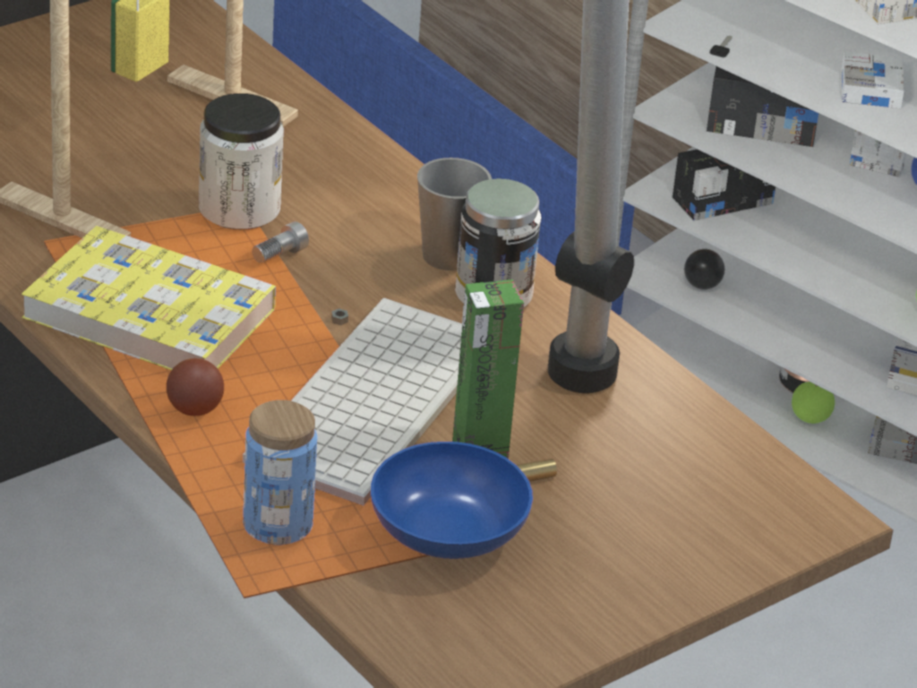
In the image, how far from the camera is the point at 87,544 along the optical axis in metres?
3.77

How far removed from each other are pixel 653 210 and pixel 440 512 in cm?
129.1

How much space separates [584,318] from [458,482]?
0.760ft

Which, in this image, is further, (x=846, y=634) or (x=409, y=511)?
(x=846, y=634)

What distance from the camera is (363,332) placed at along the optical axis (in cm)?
298.7

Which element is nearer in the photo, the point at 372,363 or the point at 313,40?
the point at 372,363

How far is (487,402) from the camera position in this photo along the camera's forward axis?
2.81 metres

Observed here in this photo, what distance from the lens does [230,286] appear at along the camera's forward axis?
3.02m

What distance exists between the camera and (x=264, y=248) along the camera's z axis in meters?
3.09

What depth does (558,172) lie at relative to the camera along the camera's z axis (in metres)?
4.21

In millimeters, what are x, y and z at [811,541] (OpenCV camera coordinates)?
(335, 187, 2798)

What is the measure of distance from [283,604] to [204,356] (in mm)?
846

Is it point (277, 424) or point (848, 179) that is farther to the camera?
point (848, 179)

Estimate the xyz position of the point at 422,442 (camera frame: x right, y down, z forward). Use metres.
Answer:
(-0.035, 0.096, 2.880)

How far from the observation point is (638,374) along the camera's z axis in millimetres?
2995

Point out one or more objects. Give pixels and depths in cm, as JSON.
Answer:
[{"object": "keyboard", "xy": [380, 394], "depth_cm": 290.5}, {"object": "jar", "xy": [499, 236], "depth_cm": 299.8}]

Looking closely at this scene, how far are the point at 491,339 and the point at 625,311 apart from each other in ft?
4.98

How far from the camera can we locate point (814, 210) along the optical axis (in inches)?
158.38
